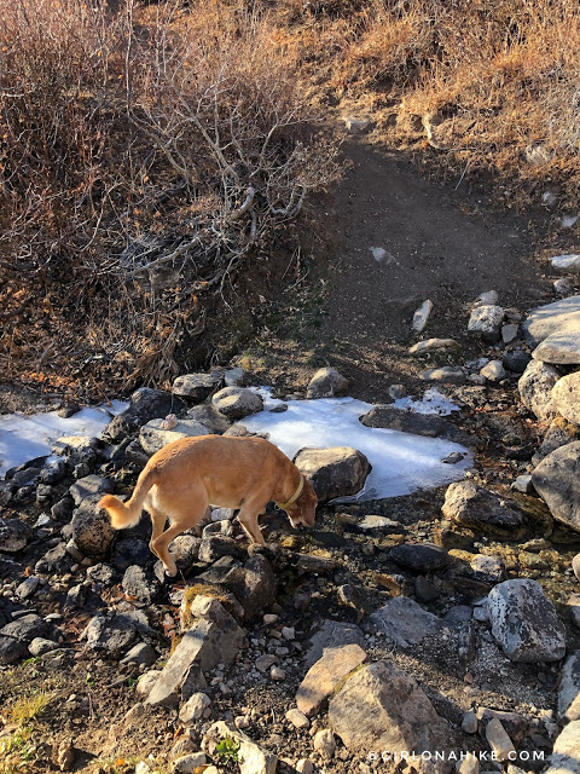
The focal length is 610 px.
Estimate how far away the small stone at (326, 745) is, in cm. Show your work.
Endpoints: (324, 728), (325, 759)
Actual size ≈ 17.9 cm
Size in pixels = sqrt((325 - 324)^2 + (759 - 728)^2) = 31 px
Depth = focal length * actual size / size in pixels = 610 * 17.9 / 31 = 352.2 cm
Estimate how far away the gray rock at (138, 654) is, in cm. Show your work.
Endpoints: (120, 660), (155, 660)
Actual size ≈ 25.5 cm
Size in pixels = 155 - 120 = 35 px
Depth = focal length * actual size / size in pixels = 610 * 25.5 / 35 = 444.4 cm
